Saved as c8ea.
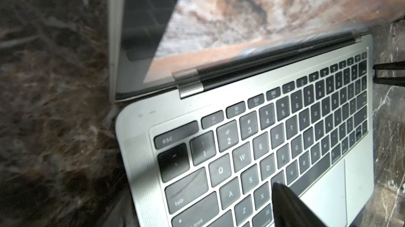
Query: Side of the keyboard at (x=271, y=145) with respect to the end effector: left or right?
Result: right
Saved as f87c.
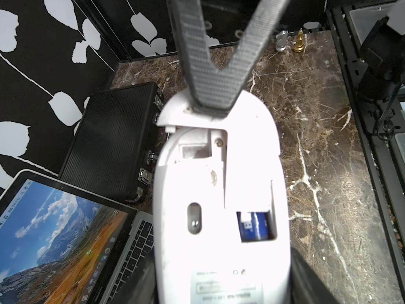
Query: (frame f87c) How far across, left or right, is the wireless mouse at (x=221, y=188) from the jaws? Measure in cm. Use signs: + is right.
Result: -0.1
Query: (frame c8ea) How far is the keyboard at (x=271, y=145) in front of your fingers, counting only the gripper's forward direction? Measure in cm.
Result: 4.8
